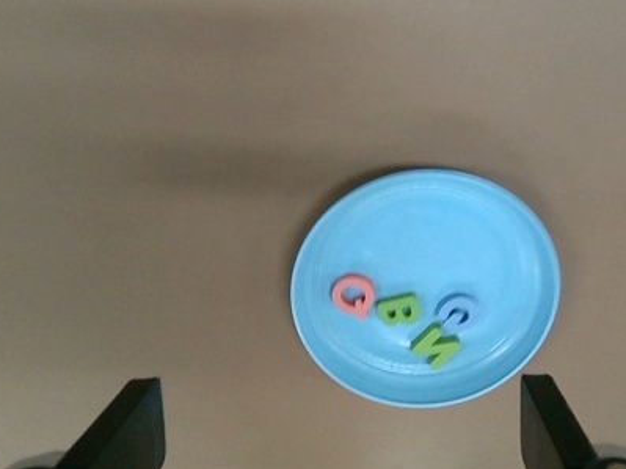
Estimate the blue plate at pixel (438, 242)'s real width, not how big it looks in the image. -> About 7.7 in.
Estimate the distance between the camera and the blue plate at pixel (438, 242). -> About 17.9 in.
